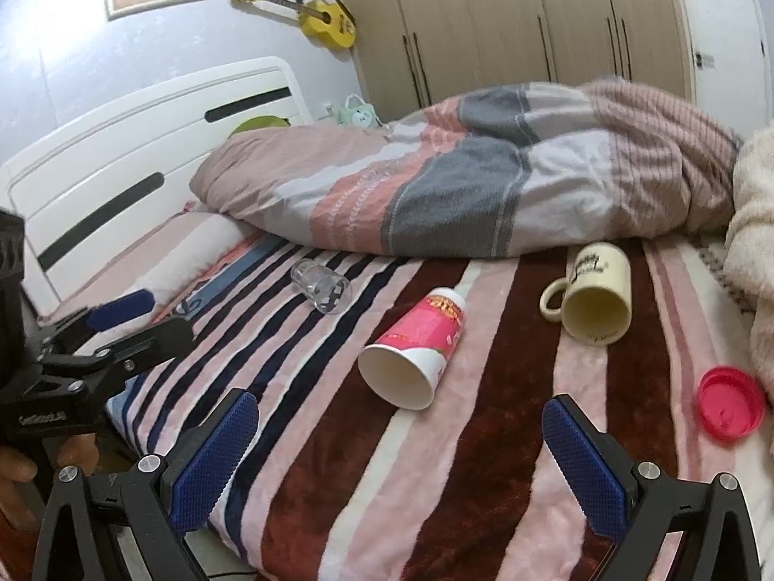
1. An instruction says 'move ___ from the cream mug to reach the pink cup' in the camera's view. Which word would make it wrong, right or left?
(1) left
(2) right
2
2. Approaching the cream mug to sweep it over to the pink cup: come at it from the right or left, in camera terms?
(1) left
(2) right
2
